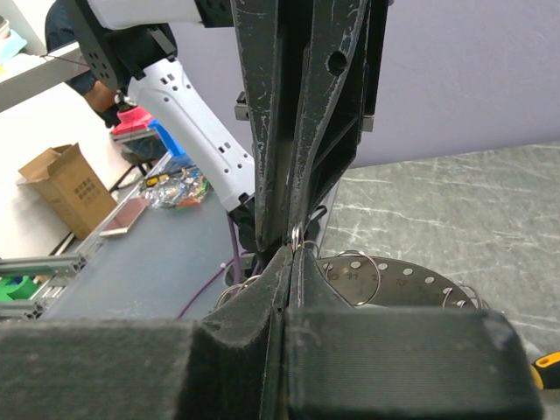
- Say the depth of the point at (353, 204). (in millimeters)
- The camera is 658 mm from the point at (353, 204).
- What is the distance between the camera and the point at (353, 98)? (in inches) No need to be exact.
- The depth is 7 in.
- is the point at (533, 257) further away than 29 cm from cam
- Yes
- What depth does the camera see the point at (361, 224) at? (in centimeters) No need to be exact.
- About 61 cm from the camera.
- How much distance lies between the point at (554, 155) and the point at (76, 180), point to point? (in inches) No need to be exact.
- Straight line: 106 in.
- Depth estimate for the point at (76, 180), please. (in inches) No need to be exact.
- About 102 in.
